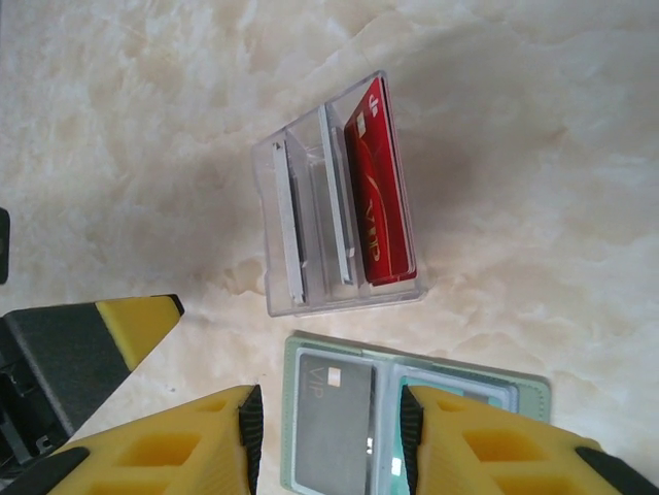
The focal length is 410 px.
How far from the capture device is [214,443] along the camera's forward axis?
0.06m

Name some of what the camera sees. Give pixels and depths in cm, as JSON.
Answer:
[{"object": "holder", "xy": [527, 397], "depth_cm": 19.9}, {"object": "card", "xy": [335, 418], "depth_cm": 25.1}]

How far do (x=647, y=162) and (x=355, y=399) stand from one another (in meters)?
0.19

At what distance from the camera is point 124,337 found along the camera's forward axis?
183mm

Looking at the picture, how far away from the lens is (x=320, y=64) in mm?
276

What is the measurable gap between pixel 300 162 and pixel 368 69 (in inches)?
2.86

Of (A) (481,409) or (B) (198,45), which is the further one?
(B) (198,45)

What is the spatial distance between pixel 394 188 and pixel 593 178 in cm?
9.9

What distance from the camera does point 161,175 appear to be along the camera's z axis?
36.7 centimetres

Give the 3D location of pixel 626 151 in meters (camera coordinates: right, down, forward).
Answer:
(0.135, -0.046, 0.182)

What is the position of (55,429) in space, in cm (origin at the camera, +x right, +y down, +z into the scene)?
(-12.0, 7.7, 17.5)

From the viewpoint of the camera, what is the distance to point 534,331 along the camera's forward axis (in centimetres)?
20.0

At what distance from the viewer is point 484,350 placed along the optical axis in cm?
21.2

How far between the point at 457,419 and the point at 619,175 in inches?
6.66

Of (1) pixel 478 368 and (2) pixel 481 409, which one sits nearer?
(2) pixel 481 409

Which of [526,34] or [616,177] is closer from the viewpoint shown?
[616,177]

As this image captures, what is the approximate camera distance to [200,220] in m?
0.34

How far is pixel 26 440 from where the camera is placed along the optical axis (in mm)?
171
